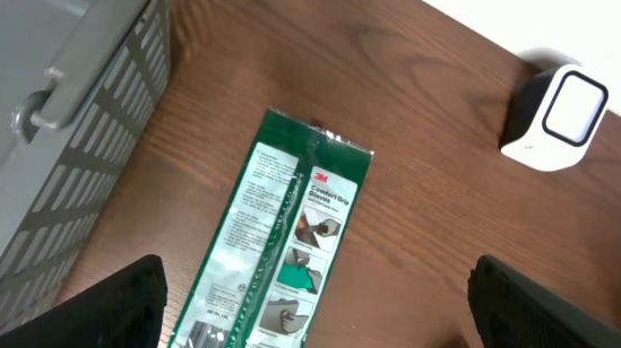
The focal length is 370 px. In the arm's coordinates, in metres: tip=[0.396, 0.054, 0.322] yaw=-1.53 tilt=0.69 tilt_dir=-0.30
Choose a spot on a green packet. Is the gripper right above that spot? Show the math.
Green packet: pixel (265, 270)
Going straight down, the gripper lands at: (235, 229)
Gap right in the image ≈ 0.033 m
Gap up in the image ≈ -0.042 m
Image right, in the arm's axes = (cos(yaw), sin(yaw)) = (cos(-1.53), sin(-1.53)) = (0.041, -0.999)
Image up, in the arm's axes = (-sin(yaw), cos(yaw)) = (0.999, 0.041)
Move = gap right · image right + gap up · image up = 0.033 · (0.041, -0.999) + (-0.042) · (0.999, 0.041) = (-0.041, -0.035) m
New position = tip + move = (0.396, 0.054) + (-0.041, -0.035) = (0.355, 0.019) m
Distance to move = √((-0.041)² + (-0.035)²) = 0.054 m
Lined up (within 0.02 m)? 0.054 ≥ 0.02, so no
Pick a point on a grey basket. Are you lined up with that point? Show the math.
Grey basket: pixel (61, 59)
Going straight down, the gripper lands at: (235, 229)
Gap right in the image ≈ -0.084 m
Gap up in the image ≈ 0.072 m
Image right, in the arm's axes = (cos(yaw), sin(yaw)) = (cos(-1.53), sin(-1.53)) = (0.041, -0.999)
Image up, in the arm's axes = (-sin(yaw), cos(yaw)) = (0.999, 0.041)
Move = gap right · image right + gap up · image up = -0.084 · (0.041, -0.999) + 0.072 · (0.999, 0.041) = (0.068, 0.087) m
New position = tip + move = (0.396, 0.054) + (0.068, 0.087) = (0.464, 0.141) m
Distance to move = √(0.068² + 0.087²) = 0.110 m
Lined up (within 0.02 m)? 0.110 ≥ 0.02, so no
